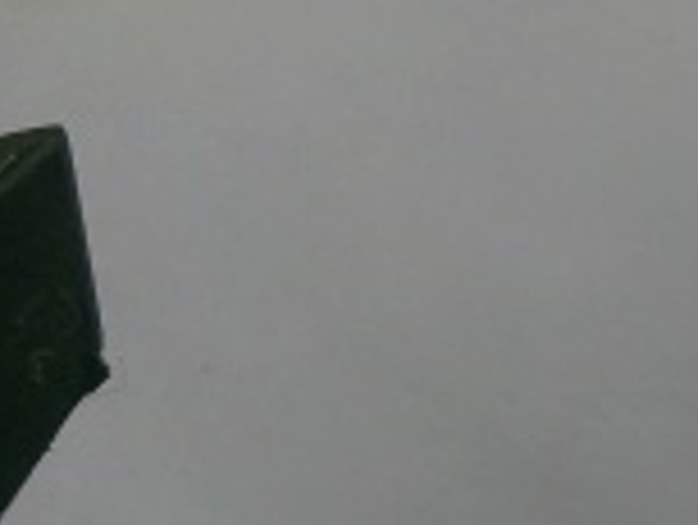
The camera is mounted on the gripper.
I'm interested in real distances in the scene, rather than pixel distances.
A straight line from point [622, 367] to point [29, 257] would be 0.137 m long.
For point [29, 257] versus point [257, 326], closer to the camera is point [29, 257].
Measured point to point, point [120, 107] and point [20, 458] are 0.182 m apart.
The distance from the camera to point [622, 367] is 0.193 m.
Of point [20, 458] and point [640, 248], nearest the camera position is point [20, 458].
